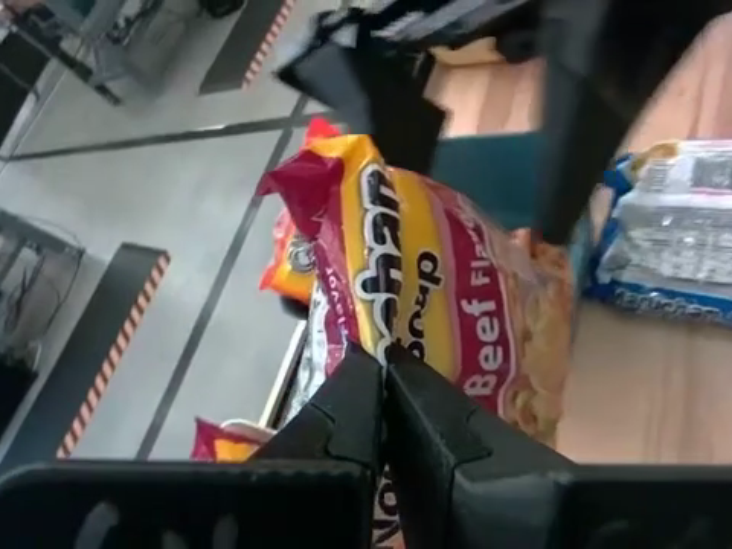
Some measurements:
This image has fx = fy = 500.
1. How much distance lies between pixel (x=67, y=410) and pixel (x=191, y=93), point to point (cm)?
191 cm
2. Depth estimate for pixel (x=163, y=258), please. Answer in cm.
223 cm
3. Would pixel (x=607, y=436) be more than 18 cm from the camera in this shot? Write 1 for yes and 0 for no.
1
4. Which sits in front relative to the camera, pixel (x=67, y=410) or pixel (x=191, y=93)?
pixel (x=67, y=410)
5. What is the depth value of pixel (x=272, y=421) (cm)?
39 cm
